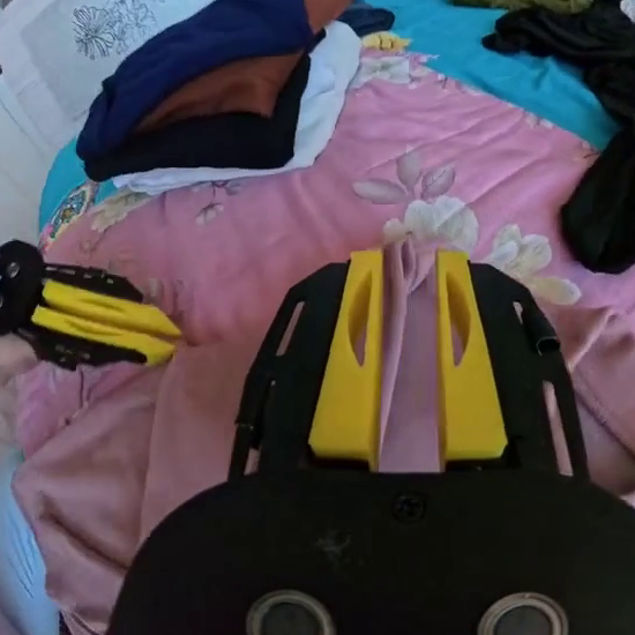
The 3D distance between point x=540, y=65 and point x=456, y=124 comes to 21.0 cm.
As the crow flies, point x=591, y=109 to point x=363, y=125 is 27.7 cm.
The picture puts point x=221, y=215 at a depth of 33.0 cm.
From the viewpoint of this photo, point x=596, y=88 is 22.5 cm away.
